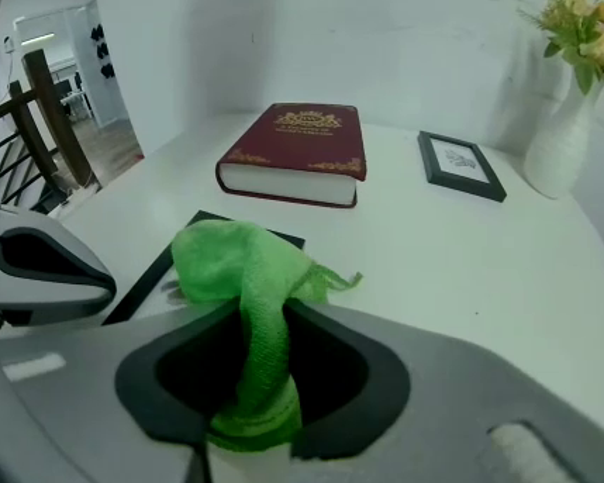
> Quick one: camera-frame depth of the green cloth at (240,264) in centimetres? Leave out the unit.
11.6
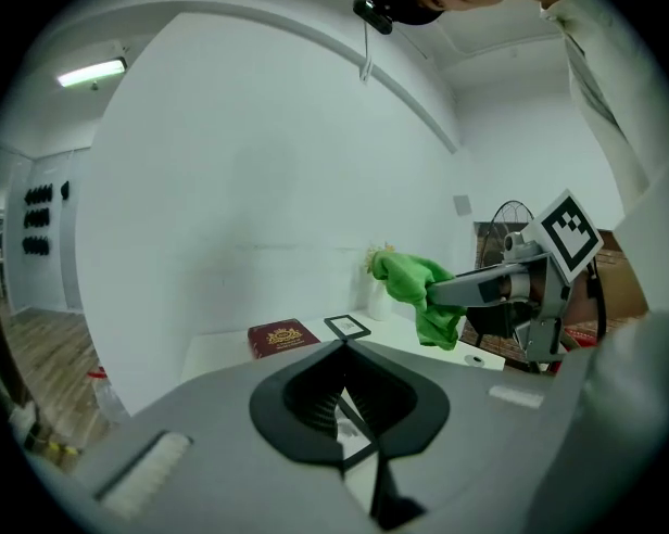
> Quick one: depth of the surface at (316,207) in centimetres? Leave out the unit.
58.1
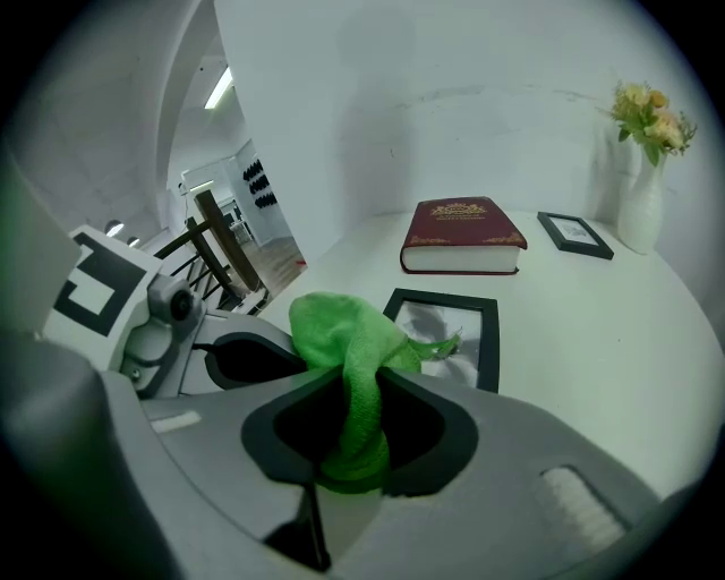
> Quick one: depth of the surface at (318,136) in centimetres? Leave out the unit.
40.8
